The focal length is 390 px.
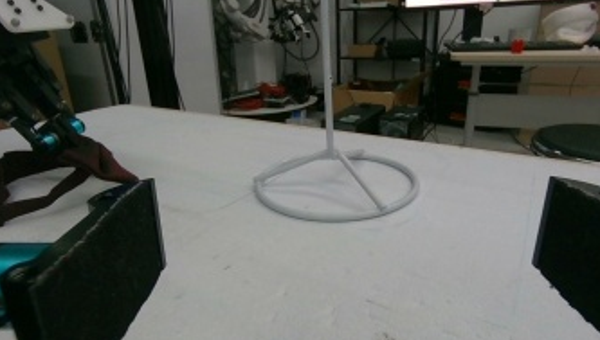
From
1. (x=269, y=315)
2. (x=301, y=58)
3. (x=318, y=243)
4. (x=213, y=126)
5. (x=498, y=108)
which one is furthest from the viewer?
(x=301, y=58)

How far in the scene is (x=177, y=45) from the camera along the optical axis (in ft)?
8.27

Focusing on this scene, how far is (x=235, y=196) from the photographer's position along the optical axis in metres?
0.32

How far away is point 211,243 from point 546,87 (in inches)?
95.43

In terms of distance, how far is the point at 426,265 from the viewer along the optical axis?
220 mm

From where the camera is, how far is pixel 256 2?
323.3 centimetres

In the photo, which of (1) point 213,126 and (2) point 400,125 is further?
(2) point 400,125

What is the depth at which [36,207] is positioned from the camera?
303 mm

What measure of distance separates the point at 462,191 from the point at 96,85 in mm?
2501

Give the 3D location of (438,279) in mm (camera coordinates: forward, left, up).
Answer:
(208, -75, -59)

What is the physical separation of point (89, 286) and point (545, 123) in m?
1.88

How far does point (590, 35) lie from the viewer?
4.729 ft

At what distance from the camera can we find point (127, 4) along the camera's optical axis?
153.3cm

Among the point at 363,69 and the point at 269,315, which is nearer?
the point at 269,315

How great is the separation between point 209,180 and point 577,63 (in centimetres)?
130.3

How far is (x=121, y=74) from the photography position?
1.42 m

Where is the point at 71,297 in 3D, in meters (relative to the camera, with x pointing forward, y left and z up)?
(0.060, 0.035, -0.020)

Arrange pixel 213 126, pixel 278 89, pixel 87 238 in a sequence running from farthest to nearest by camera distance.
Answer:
pixel 278 89 > pixel 213 126 > pixel 87 238

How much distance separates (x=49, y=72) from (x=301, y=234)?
0.29m

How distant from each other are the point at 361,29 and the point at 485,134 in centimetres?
148.6

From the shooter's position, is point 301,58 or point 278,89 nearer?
point 278,89

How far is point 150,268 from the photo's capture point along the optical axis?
0.09m

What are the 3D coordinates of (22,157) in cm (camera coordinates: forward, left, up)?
(37.1, 26.2, 1.2)
